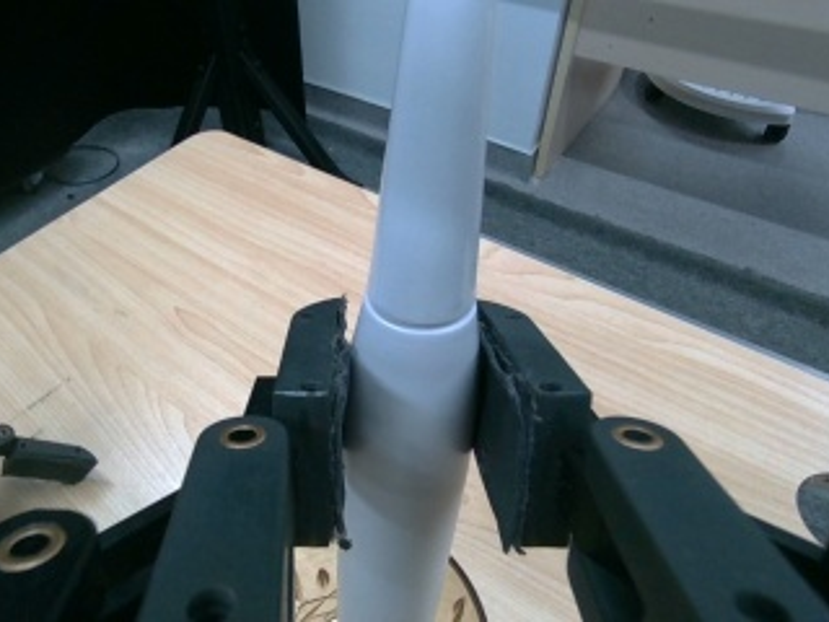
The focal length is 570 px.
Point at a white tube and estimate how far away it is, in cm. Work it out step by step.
Position in the image: (415, 340)
Edges: (364, 306), (475, 315)
Size in pixels = √((475 − 364)² + (315 − 306)²) = 111 px
Real size ≈ 1.7 cm
Distance from the camera = focal length × real size ÷ size in pixels = 570 × 1.7 ÷ 111 = 8.7 cm
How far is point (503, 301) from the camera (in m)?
0.378
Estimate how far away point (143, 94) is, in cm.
153.9
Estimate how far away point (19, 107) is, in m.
1.288
